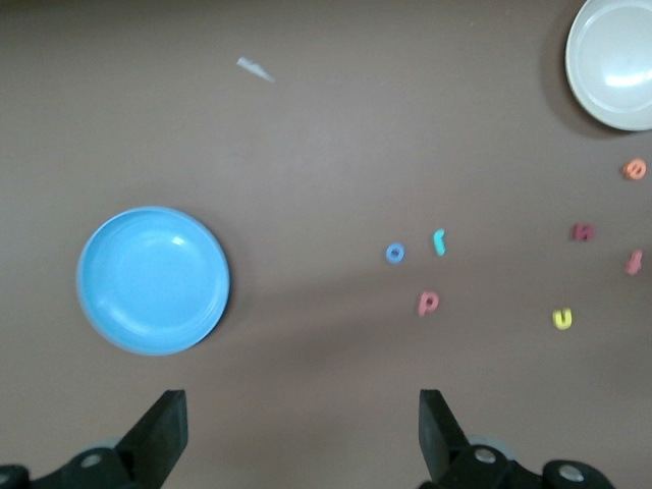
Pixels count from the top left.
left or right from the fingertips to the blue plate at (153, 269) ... left
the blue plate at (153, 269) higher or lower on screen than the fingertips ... higher
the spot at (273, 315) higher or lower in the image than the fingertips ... higher
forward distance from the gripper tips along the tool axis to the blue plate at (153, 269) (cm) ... 37.5
